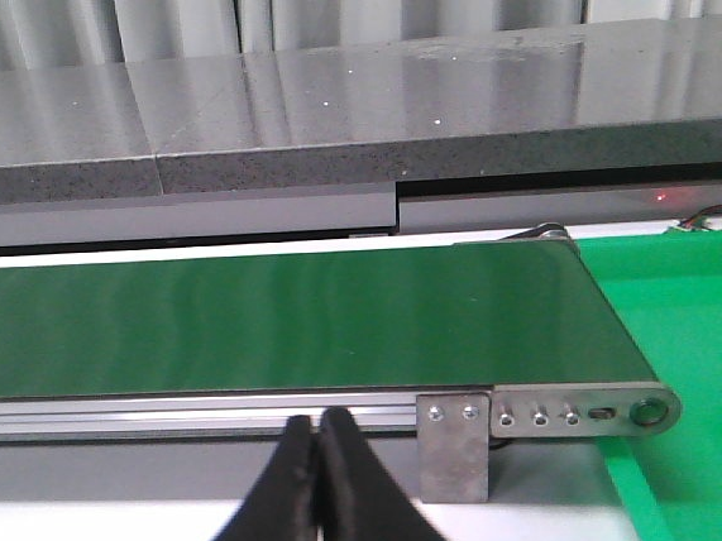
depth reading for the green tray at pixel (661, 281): 18.3 inches
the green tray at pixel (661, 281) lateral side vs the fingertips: right
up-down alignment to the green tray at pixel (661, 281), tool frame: down 3.4 inches
